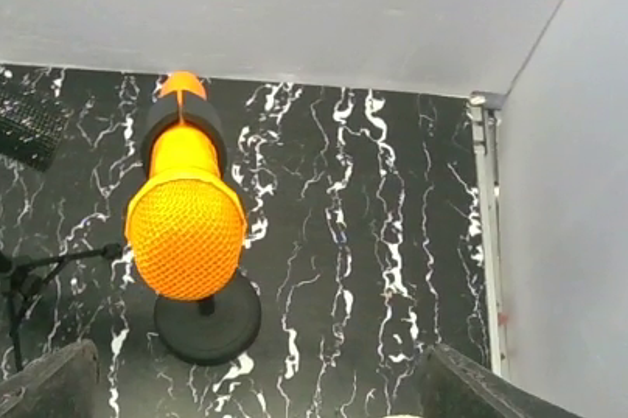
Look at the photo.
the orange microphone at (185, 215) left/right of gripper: left
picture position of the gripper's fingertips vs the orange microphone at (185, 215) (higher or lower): lower
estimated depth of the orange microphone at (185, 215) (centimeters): 23.2
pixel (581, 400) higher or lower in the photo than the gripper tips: lower
